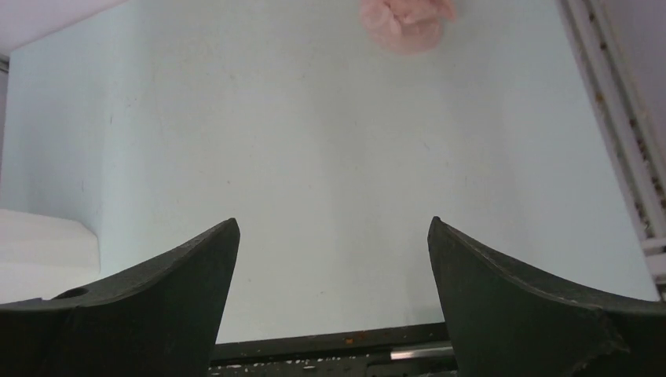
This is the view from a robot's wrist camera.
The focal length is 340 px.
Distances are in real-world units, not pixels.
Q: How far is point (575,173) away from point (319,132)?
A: 13.6 inches.
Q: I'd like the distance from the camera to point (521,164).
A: 17.0 inches.
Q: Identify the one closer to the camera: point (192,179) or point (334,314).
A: Point (334,314).
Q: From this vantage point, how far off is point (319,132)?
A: 20.6 inches.
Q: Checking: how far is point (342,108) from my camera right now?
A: 20.4 inches.
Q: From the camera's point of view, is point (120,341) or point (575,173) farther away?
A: Point (575,173).
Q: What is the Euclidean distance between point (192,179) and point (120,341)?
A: 21.9 inches.
